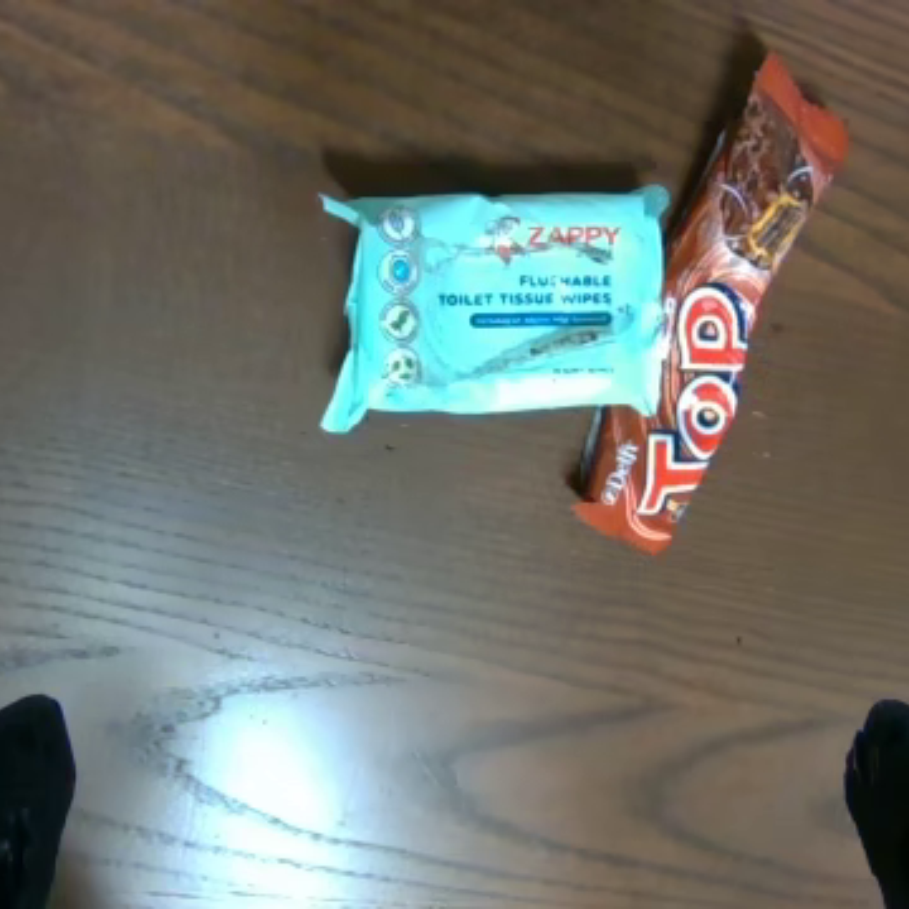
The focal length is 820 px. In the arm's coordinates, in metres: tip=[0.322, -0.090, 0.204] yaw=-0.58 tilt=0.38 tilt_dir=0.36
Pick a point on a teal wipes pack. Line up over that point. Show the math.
Teal wipes pack: at (496, 301)
Going straight down, the gripper lands at: (319, 464)
Error right in the picture ≈ 0.056 m
Error up in the picture ≈ 0.058 m
Picture right, in the arm's axes = (cos(yaw), sin(yaw)) = (cos(-0.58), sin(-0.58)) = (0.836, -0.548)
Picture up, in the arm's axes = (-sin(yaw), cos(yaw)) = (0.548, 0.836)
Move = error right × picture right + error up × picture up = 0.056 × (0.836, -0.548) + 0.058 × (0.548, 0.836) = (0.079, 0.018) m
Goal = tip + move = (0.322, -0.090) + (0.079, 0.018) = (0.401, -0.072) m
Length of the move = √(0.079² + 0.018²) = 0.081 m
Lined up to begin with (within 0.02 m)? 0.081 ≥ 0.02, so no
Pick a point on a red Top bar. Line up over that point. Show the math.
Red Top bar: at (715, 319)
Going straight down, the gripper lands at: (319, 464)
Error right in the picture ≈ 0.139 m
Error up in the picture ≈ 0.054 m
Picture right, in the arm's axes = (cos(yaw), sin(yaw)) = (cos(-0.58), sin(-0.58)) = (0.836, -0.548)
Picture up, in the arm's axes = (-sin(yaw), cos(yaw)) = (0.548, 0.836)
Move = error right × picture right + error up × picture up = 0.139 × (0.836, -0.548) + 0.054 × (0.548, 0.836) = (0.146, -0.031) m
Goal = tip + move = (0.322, -0.090) + (0.146, -0.031) = (0.468, -0.121) m
Length of the move = √(0.146² + (-0.031)²) = 0.149 m
Lined up to begin with (within 0.02 m)? 0.149 ≥ 0.02, so no
